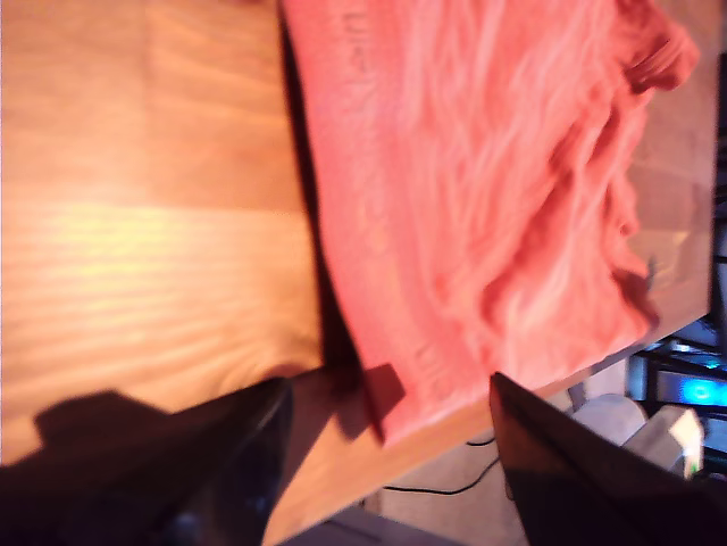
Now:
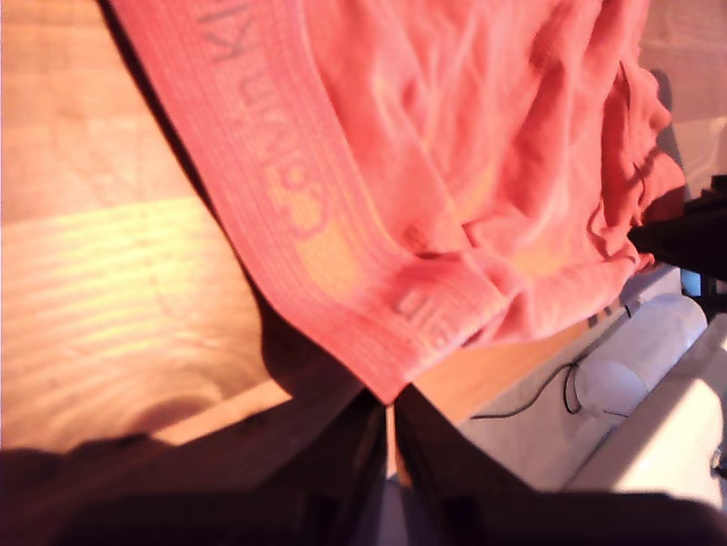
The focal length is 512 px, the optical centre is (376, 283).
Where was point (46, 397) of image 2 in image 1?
[210, 344]
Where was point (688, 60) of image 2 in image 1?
[661, 180]
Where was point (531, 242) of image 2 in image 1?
[535, 302]
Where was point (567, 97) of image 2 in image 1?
[573, 194]
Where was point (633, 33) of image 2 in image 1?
[624, 153]
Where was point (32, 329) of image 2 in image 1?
[213, 292]
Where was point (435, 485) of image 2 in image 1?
on the gripper
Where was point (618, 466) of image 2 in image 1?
hidden
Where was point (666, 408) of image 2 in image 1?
hidden
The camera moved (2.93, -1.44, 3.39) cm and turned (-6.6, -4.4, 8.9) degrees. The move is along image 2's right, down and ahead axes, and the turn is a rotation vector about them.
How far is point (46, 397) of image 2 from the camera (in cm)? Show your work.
In image 1: (210, 344)
Lens distortion: small
Without the rotation = (210, 344) rotated by (6.6, 4.4, -8.9) degrees = (260, 305)
Parallax in x = 260 - 46 = 214 px
Pixels from centre = 260 - 376 = -116 px
Depth = (focal length * move right - pixels from centre * move ahead) / parallax = (512 * 2.93 - (-116) * 3.39) / 214 = (1500.16 - (-393.24)) / 214 = 1893.4 / 214 = 8.8 cm
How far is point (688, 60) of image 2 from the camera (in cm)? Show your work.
In image 1: (661, 180)
Lens distortion: small
Without the rotation = (661, 180) rotated by (6.6, 4.4, -8.9) degrees = (700, 60)
Parallax in x = 700 - 688 = 12 px
Pixels from centre = 700 - 376 = 324 px
Depth = (focal length * move right - pixels from centre * move ahead) / parallax = (512 * 2.93 - 324 * 3.39) / 12 = (1500.16 - 1098.36) / 12 = 401.8 / 12 = 33.5 cm
